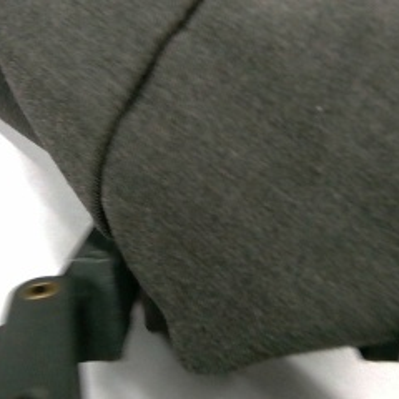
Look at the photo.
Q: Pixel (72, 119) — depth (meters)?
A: 0.075 m.
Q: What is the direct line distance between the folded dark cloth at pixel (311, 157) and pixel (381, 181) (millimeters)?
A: 13 mm.
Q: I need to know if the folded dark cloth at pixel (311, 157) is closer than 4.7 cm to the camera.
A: Nope.
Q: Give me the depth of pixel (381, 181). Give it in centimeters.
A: 6.2 cm.
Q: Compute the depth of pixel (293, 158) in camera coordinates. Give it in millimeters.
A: 65 mm.
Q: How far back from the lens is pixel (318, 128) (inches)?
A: 2.5 in.
